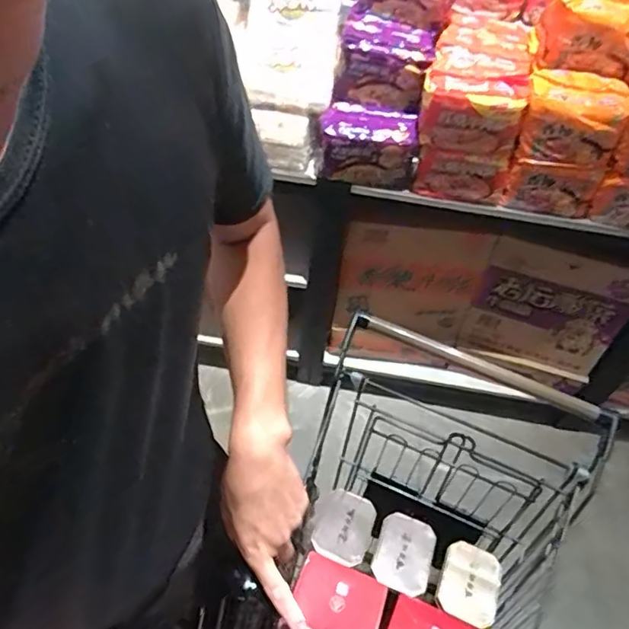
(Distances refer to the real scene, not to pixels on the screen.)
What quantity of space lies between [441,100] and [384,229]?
0.34 m

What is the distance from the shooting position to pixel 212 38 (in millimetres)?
327

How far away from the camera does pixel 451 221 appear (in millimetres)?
1263

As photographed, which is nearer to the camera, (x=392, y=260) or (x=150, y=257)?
(x=150, y=257)

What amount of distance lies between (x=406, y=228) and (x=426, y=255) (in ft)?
0.40

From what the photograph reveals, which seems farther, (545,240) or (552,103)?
(545,240)

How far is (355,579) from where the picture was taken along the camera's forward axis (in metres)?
0.83

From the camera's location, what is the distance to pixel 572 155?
1.06 m

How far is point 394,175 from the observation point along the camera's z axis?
3.869 feet

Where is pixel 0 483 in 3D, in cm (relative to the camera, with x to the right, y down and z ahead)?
(-17.3, 9.4, 29.8)

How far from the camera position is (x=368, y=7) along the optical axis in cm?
120.7

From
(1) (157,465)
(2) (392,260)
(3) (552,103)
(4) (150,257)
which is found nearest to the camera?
(4) (150,257)

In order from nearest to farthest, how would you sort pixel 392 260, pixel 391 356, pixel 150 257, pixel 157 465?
pixel 150 257
pixel 157 465
pixel 392 260
pixel 391 356

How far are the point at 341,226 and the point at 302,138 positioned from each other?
0.22 m

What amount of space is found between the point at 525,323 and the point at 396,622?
36.05 inches

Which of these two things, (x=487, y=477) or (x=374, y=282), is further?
(x=374, y=282)

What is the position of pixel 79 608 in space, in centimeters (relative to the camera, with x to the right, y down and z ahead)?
(-18.7, 23.5, 43.2)

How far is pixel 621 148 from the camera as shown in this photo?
1.06 m

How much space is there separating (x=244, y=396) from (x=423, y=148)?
80.9 cm

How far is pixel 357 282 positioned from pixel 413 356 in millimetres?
290

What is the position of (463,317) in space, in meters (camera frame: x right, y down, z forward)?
(0.418, 0.010, 1.518)

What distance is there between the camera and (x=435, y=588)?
842 mm

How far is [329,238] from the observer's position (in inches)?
51.32
